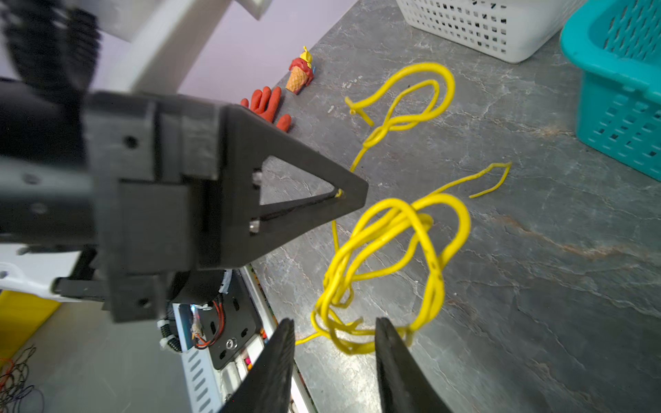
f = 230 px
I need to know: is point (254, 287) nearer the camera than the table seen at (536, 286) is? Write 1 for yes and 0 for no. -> 0
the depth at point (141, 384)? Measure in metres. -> 0.311
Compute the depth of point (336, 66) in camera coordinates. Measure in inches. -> 16.2
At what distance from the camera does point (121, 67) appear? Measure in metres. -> 0.072
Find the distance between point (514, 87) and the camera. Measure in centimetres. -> 26.4
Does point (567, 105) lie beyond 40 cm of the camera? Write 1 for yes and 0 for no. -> 0
